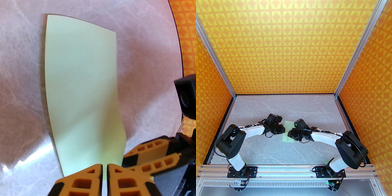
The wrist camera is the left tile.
Tell the distance of the fingers tips to the narrow pale mint-green strip at [80, 80].
A: 0.60 m
B: 0.08 m
C: 0.16 m
D: 0.31 m
B
